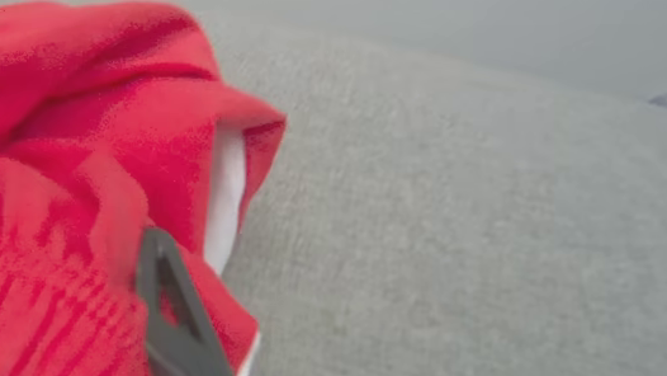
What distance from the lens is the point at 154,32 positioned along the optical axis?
0.174 meters

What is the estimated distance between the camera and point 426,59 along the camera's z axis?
1.076ft

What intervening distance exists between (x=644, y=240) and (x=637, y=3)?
0.402m

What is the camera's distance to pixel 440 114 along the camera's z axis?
10.87 inches

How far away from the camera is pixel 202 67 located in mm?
174

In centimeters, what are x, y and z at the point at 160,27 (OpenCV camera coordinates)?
(-4.9, -4.7, 17.5)

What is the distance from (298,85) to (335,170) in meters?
0.061

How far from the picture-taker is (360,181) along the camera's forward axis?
225 millimetres

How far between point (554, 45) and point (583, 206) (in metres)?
0.395

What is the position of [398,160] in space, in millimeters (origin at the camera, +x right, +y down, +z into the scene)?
(22, -10, 239)

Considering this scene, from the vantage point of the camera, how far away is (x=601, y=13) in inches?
22.93

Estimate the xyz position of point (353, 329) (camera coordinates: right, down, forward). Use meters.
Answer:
(0.005, 0.038, 0.175)

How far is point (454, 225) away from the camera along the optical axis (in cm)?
21.7

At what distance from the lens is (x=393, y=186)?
0.227 metres

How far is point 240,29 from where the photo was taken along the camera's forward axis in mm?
312
